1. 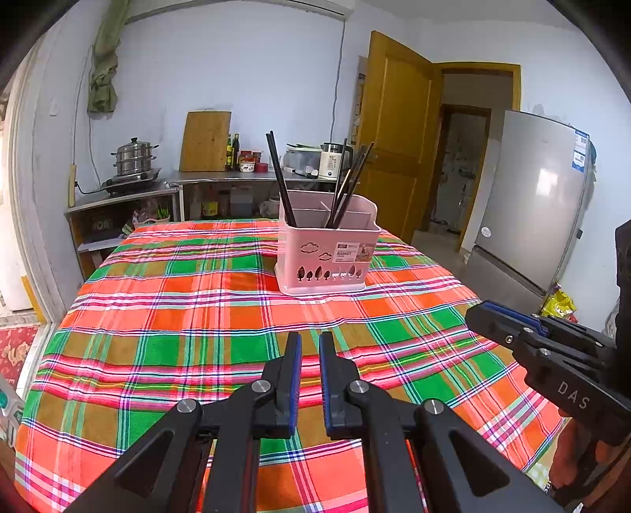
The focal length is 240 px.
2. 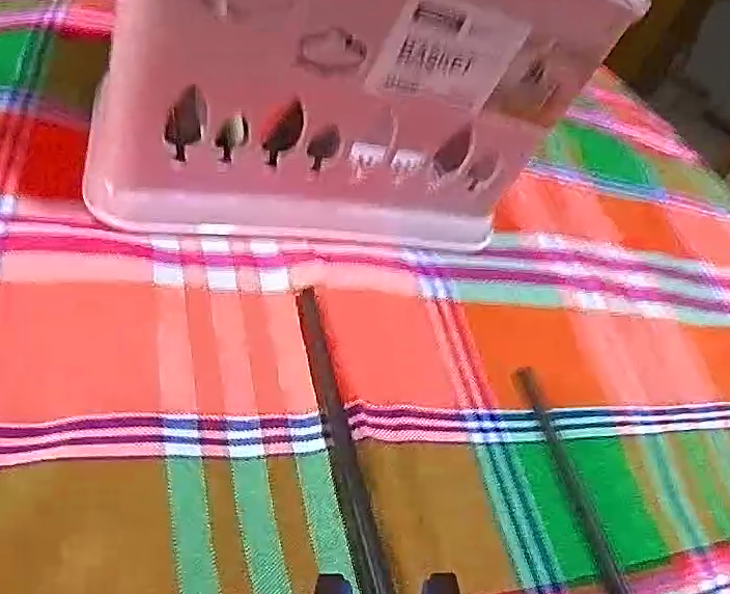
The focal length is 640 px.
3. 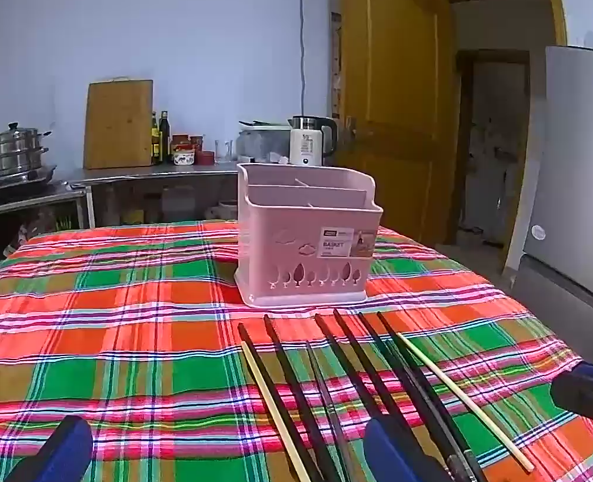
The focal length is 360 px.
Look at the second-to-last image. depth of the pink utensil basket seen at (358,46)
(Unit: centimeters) 16.3 centimeters
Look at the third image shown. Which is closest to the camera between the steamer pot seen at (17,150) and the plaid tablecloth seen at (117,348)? the plaid tablecloth
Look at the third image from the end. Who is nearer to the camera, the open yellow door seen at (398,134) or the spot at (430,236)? the open yellow door seen at (398,134)
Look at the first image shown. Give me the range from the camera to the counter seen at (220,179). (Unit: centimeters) 118.6 centimeters
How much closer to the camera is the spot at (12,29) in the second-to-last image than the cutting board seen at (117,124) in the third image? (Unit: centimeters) 128.8 centimeters
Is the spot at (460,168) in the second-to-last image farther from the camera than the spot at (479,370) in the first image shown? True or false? false
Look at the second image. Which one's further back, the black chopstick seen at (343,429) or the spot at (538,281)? the spot at (538,281)
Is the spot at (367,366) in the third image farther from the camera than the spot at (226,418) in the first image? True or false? true
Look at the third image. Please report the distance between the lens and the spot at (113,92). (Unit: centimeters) 147.8 centimeters
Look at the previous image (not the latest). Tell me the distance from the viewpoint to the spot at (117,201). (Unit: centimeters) 18.3 centimeters
